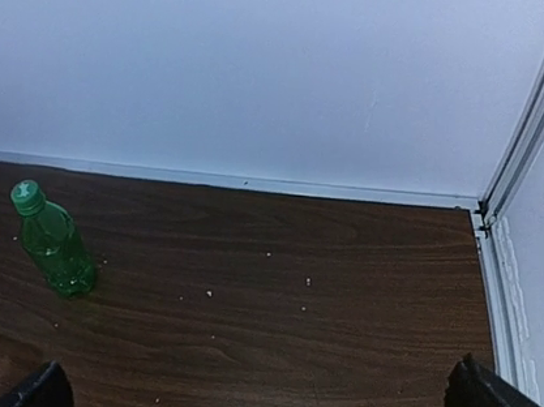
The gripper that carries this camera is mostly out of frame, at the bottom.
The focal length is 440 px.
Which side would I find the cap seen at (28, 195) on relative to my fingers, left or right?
left

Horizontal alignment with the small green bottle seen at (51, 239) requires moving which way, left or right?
left

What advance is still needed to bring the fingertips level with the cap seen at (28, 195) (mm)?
~268 millimetres

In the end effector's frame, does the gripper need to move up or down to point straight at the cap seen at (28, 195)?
down

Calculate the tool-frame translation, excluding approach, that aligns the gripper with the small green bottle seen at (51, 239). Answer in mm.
202 millimetres left, then 147 millimetres down

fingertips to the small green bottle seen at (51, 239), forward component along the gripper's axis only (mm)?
~274 millimetres

